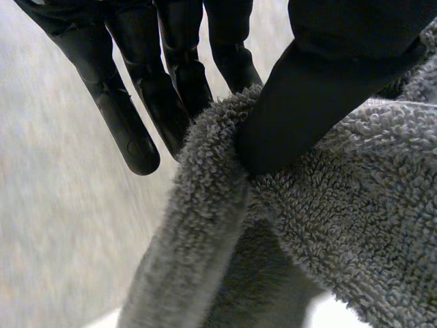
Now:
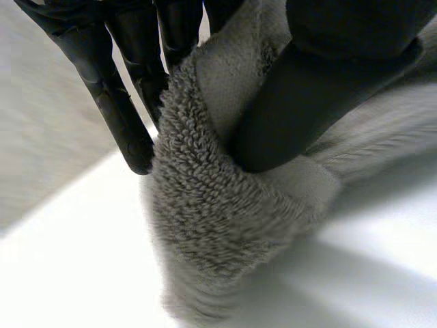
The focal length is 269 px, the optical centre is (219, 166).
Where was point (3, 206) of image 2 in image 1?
[63, 314]
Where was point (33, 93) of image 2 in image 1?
[124, 214]
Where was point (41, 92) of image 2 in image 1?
[131, 214]
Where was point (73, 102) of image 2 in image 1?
[153, 226]
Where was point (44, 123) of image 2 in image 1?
[124, 241]
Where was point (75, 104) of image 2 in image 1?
[154, 228]
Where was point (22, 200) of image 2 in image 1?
[80, 312]
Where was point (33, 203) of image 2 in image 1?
[87, 317]
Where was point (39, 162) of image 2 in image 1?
[107, 277]
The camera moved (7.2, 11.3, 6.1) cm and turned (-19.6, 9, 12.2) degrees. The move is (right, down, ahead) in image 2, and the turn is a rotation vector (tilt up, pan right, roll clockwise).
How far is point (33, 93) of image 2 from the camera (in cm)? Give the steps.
Match in image 1: (124, 214)
Lens distortion: small
Corrected for the turn = (124, 214) rotated by (19.6, -9, -12.2) degrees = (78, 147)
Parallax in y = 147 − 93 = 54 px
Pixels from centre = 147 − 166 = -19 px
Depth = (focal length × move down − pixels from centre × move ahead) / parallax = (269 × 11.3 − (-19) × 6.1) / 54 = (3039.7 − (-115.9)) / 54 = 3155.6 / 54 = 58.4 cm
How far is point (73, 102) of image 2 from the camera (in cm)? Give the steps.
Match in image 1: (153, 226)
Lens distortion: small
Corrected for the turn = (153, 226) rotated by (19.6, -9, -12.2) degrees = (113, 152)
Parallax in y = 152 − 102 = 50 px
Pixels from centre = 152 − 166 = -14 px
Depth = (focal length × move down − pixels from centre × move ahead) / parallax = (269 × 11.3 − (-14) × 6.1) / 50 = (3039.7 − (-85.4)) / 50 = 3125.1 / 50 = 62.5 cm
